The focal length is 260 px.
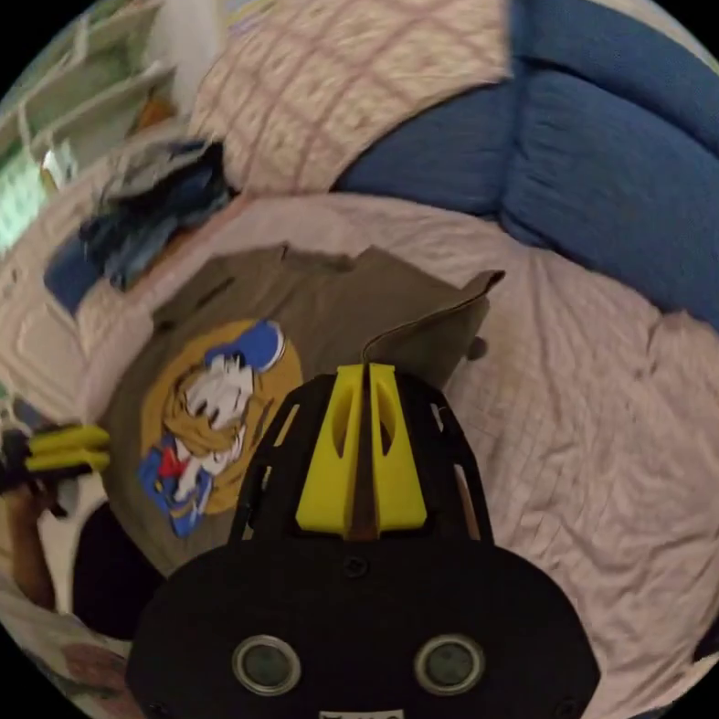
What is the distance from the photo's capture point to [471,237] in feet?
1.129

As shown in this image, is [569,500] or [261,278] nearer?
[569,500]

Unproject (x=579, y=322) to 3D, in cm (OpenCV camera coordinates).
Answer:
(26.2, -4.8, 23.5)

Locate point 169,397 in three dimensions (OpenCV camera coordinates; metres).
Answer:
(-0.228, 0.043, 0.258)

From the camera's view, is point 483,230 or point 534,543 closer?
point 534,543

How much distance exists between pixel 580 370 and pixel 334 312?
0.916 feet

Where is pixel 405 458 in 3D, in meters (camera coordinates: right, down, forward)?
(0.014, 0.030, 0.073)

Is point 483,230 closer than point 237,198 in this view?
Yes

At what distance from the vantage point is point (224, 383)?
10.25 inches

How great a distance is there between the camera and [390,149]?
0.340 meters

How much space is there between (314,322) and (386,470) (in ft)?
0.769

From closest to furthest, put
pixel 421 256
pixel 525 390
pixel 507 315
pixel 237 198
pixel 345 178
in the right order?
1. pixel 525 390
2. pixel 507 315
3. pixel 421 256
4. pixel 345 178
5. pixel 237 198

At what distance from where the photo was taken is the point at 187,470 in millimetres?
208

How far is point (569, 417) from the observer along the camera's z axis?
18.7 cm

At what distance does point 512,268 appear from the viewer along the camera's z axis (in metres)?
0.301

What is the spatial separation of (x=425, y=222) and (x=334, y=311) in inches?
9.21

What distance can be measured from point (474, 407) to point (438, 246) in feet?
0.801

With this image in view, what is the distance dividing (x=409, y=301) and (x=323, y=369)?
0.392ft

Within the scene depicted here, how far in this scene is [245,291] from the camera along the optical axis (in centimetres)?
34.6

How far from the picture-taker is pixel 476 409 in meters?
0.210

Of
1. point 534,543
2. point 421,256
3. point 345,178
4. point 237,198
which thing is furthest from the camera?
point 237,198

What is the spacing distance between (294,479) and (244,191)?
749mm

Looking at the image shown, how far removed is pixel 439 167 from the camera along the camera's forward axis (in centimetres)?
33.4
